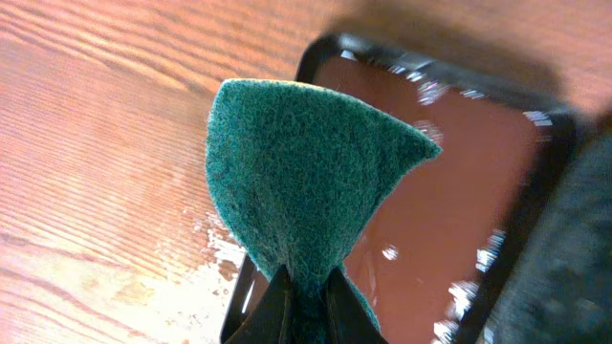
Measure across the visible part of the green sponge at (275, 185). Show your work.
True size ≈ 5.4 cm
Edges: (207, 143), (357, 236)
Size in the image = √((357 − 207)² + (236 − 143)²) = 176 px
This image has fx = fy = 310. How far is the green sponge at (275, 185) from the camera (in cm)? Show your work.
Distance = focal length × true size ÷ size in the image = 310 × 5.4 ÷ 176 = 9.5 cm
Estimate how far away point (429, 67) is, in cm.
21.0
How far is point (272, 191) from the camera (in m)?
0.091
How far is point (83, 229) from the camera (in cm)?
30.0
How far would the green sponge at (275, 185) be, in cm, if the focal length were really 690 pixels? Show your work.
Distance = focal length × true size ÷ size in the image = 690 × 5.4 ÷ 176 = 21.2 cm
